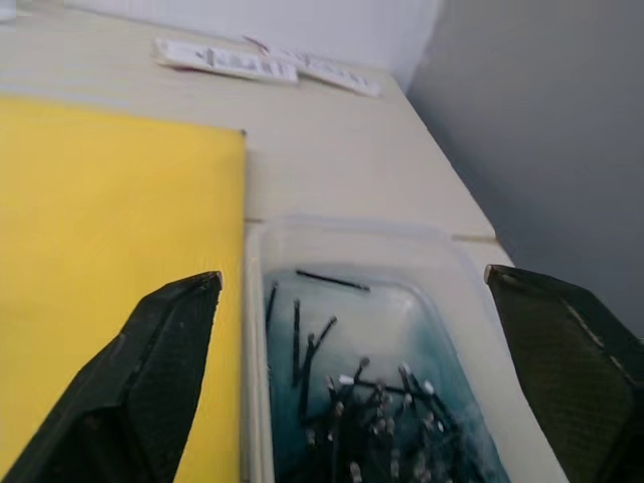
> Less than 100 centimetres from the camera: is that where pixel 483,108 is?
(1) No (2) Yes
(2)
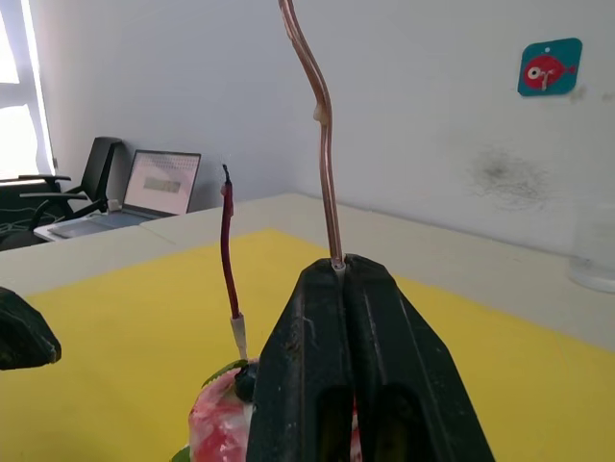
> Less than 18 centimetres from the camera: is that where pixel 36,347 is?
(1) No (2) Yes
(2)
